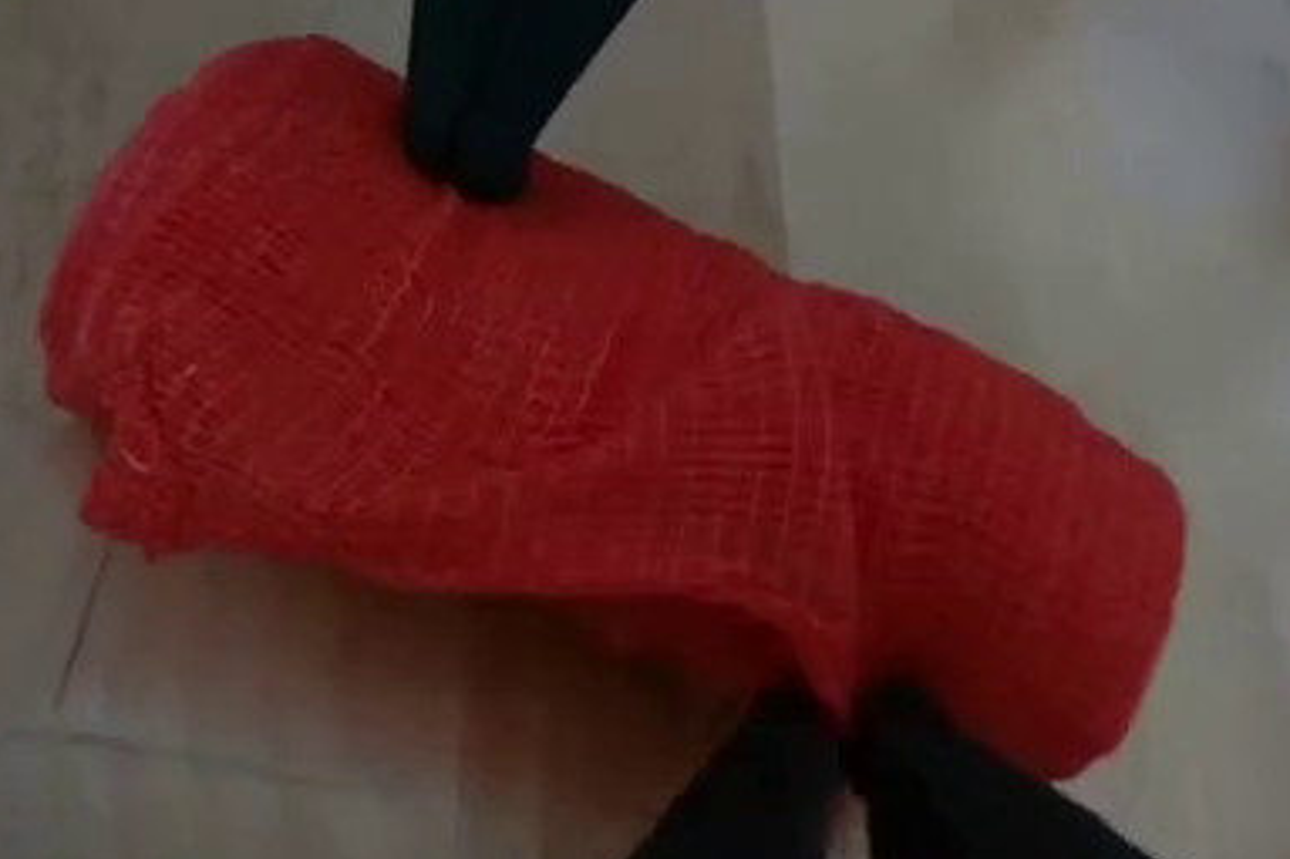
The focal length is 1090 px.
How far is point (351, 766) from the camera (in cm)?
9.5
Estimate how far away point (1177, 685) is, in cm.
14.6
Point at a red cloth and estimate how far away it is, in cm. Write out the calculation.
Location: (426, 389)
Endpoints: (79, 220), (1125, 718)
Size in the image = sqrt((1125 - 79)^2 + (718 - 220)^2) = 1158 px
Actual size: about 10.7 cm
Depth = focal length * actual size / size in the image = 1090 * 10.7 / 1158 = 10.1 cm
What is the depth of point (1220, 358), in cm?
18.8
